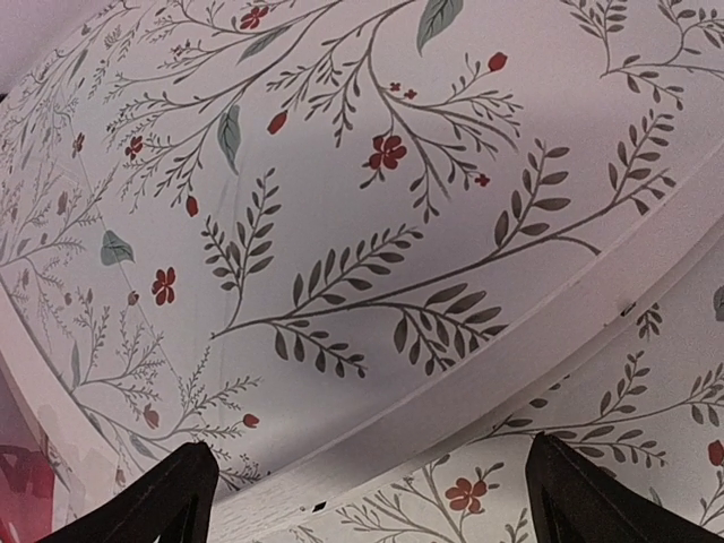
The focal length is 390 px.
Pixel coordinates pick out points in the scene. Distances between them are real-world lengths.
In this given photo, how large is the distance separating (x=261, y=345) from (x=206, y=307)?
0.030 metres

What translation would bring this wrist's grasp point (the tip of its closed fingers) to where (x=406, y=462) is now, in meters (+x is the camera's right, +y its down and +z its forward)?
(0.011, 0.004, 0.010)

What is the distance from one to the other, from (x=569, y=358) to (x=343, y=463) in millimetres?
74

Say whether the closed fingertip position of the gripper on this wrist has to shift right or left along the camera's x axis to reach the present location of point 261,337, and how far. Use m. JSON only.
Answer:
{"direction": "left", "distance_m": 0.038}

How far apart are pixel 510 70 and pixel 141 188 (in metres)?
0.168

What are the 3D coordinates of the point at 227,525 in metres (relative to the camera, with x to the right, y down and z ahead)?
(-0.053, 0.099, 0.121)

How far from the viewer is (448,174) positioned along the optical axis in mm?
116

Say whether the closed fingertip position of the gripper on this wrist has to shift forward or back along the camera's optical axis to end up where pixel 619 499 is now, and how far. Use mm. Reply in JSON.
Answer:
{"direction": "back", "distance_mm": 37}

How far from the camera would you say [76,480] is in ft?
0.557

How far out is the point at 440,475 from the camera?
0.351 ft

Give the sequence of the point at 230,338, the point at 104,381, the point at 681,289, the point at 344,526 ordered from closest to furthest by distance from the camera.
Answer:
1. the point at 681,289
2. the point at 344,526
3. the point at 230,338
4. the point at 104,381

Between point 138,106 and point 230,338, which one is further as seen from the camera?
point 138,106

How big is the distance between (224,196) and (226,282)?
0.034m

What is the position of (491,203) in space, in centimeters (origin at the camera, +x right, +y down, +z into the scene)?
(3.8, -2.0, 11.1)

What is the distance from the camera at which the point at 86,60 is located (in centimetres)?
21.4

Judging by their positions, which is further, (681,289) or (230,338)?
(230,338)

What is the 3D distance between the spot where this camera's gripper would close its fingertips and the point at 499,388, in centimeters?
4.1

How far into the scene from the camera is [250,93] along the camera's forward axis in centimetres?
14.7

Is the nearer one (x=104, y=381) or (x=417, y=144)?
(x=417, y=144)

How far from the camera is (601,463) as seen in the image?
0.299 ft

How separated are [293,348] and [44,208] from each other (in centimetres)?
22.6

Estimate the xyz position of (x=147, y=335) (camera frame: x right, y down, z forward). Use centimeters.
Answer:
(-9.7, 3.0, 15.3)

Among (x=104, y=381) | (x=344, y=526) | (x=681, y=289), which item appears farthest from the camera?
(x=104, y=381)

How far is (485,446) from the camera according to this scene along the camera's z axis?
104 mm

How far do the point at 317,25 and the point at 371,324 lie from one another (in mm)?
124

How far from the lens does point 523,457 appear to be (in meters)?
0.100

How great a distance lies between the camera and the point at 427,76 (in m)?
0.122
